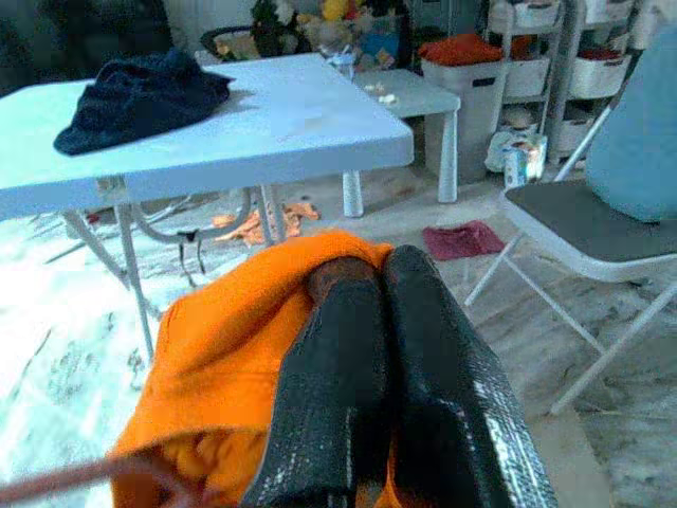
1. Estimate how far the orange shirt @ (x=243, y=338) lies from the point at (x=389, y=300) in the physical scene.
Approximately 41 mm
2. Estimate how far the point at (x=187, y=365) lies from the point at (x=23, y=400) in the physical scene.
Approximately 1346 mm
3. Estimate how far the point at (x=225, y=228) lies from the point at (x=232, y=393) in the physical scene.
Approximately 951 mm
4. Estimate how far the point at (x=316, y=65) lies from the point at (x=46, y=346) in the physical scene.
Approximately 1136 mm
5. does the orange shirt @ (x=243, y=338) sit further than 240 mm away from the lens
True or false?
False
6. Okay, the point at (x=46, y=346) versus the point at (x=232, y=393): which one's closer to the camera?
The point at (x=232, y=393)
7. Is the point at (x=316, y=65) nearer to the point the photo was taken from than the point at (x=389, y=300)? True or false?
False
